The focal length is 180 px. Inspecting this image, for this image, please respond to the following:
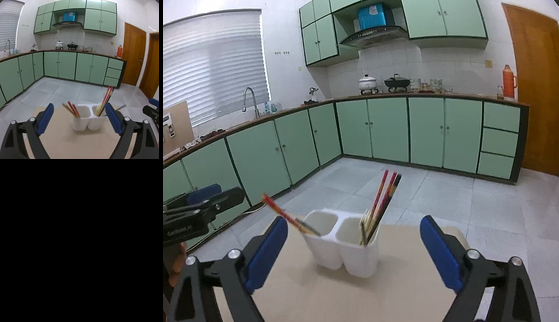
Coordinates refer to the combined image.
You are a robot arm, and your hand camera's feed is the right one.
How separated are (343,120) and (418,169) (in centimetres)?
106.8

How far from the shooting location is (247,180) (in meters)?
1.309

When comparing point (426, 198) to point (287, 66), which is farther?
point (287, 66)

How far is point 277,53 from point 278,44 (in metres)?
0.150

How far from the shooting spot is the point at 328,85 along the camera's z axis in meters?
2.653

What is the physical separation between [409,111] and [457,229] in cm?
141.0

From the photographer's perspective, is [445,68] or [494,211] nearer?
[494,211]

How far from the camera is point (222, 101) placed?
4.564ft

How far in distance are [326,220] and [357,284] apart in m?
0.153

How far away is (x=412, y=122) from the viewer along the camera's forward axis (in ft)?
5.413

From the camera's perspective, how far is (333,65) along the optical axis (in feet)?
8.019

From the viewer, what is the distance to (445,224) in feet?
3.381

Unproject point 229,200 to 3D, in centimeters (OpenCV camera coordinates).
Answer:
(-13.1, 3.7, 13.5)

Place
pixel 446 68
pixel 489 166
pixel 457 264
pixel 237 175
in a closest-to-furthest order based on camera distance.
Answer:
pixel 457 264 → pixel 237 175 → pixel 489 166 → pixel 446 68

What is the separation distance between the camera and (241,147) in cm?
122.6

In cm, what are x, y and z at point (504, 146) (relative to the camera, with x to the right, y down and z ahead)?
(127.7, -14.8, 118.0)

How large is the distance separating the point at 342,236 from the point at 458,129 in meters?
1.495

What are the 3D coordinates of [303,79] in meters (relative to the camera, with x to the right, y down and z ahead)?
(-0.815, -1.173, 2.236)

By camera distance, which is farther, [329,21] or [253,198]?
[329,21]

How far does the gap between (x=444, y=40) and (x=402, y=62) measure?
697mm

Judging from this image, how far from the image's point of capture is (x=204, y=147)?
95.9cm

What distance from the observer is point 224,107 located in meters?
1.421

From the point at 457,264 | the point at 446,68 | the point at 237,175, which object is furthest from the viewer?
the point at 446,68
